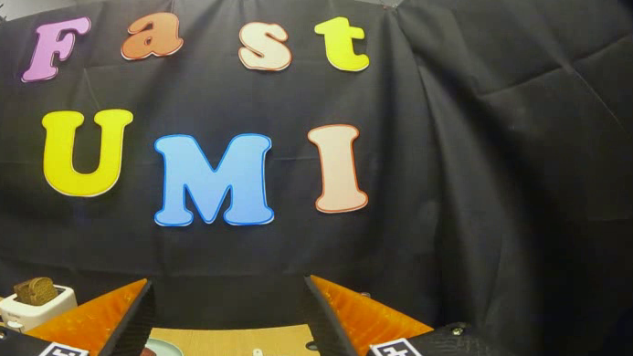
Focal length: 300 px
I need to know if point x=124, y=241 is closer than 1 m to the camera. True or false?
True.
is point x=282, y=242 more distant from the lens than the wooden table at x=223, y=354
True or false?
True.
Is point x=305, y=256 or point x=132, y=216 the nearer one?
Point x=132, y=216.
